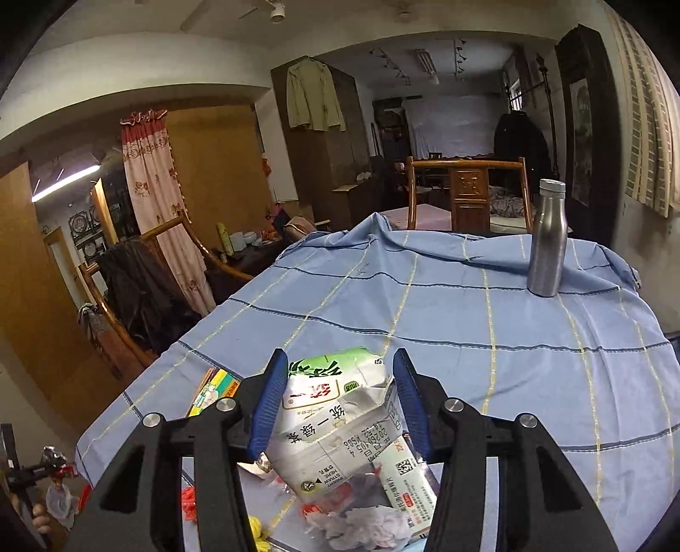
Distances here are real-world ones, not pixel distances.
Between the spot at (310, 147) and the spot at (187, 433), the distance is 2.51 m.
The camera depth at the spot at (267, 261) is 1.92 m.
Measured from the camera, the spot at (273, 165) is 2.38 m away.
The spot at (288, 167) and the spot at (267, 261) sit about 1.07 m from each other.
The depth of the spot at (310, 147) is 2.16 m.
